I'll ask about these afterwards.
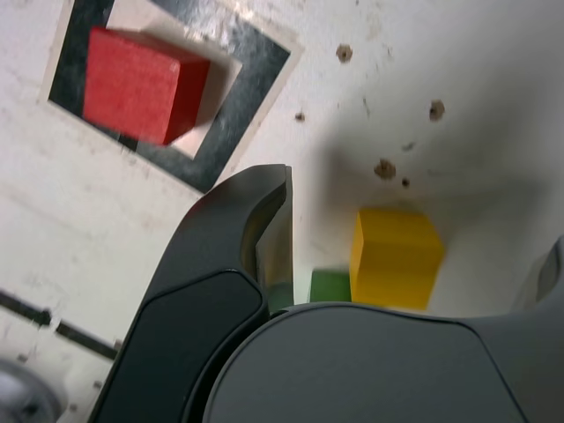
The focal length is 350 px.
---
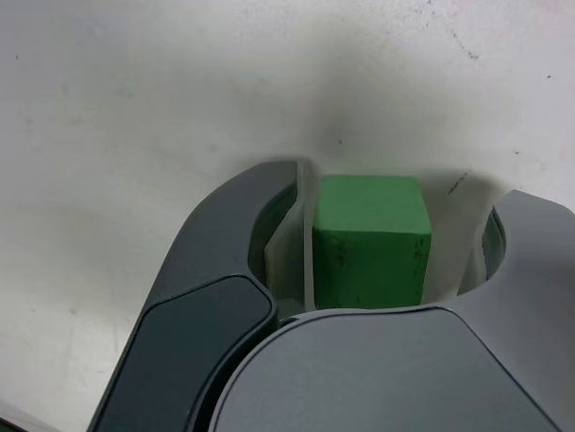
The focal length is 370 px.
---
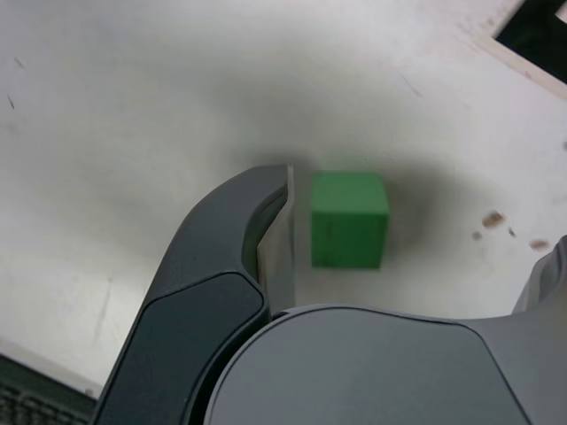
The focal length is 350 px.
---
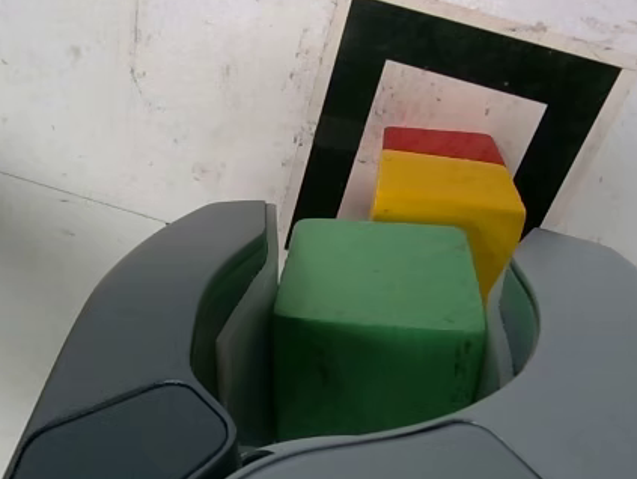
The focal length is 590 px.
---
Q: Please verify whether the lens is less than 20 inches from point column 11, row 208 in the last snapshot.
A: yes
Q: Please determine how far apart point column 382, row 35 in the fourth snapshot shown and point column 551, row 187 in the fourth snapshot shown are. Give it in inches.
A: around 3 inches
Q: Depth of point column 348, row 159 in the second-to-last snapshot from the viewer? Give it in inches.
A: around 7 inches
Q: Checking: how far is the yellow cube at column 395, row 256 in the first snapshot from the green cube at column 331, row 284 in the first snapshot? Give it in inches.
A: around 2 inches
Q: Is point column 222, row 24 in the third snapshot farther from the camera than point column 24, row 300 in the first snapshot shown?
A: no
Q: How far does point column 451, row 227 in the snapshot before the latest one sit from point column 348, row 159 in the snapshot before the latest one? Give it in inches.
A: around 3 inches
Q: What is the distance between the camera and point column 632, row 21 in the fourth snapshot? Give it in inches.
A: around 8 inches
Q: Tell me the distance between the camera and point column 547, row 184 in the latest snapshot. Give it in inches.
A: around 9 inches
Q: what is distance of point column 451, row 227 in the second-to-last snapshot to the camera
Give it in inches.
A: around 8 inches
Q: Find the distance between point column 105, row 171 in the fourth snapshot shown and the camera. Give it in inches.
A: around 10 inches
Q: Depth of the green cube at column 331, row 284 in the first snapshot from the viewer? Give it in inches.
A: around 9 inches
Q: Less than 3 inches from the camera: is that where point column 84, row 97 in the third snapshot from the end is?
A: no
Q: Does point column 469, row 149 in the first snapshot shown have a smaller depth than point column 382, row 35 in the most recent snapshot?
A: yes
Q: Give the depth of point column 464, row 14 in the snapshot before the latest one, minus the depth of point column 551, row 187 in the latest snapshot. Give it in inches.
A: -4 inches
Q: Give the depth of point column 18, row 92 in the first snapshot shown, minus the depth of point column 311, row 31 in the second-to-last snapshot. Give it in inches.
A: 2 inches
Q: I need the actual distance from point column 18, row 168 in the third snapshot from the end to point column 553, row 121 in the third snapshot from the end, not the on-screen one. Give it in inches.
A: around 9 inches
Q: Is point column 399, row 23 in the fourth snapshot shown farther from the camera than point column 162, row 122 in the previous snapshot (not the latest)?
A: yes
